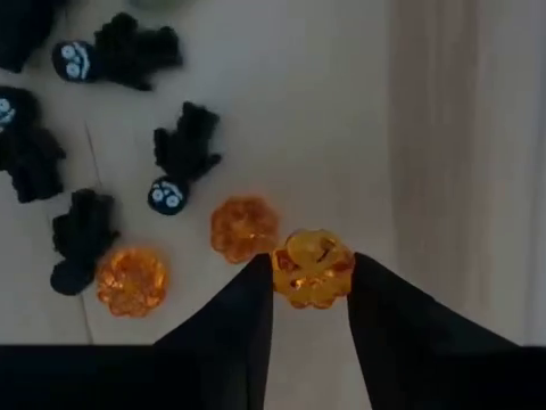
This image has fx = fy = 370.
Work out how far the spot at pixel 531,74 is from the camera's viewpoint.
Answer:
11.5 cm
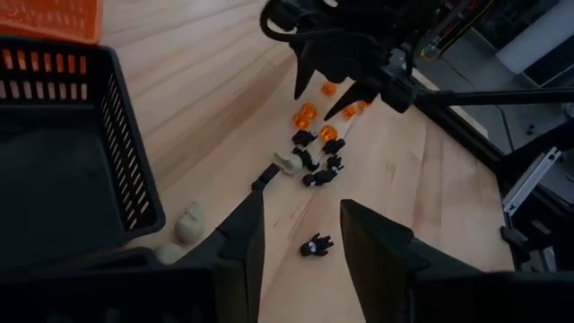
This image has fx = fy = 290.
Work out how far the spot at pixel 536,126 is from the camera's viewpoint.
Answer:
353.3 cm
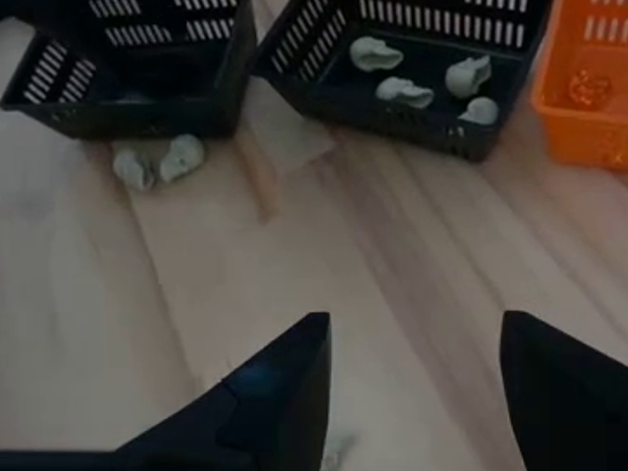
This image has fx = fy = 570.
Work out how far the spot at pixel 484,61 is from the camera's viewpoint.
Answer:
34.2 cm
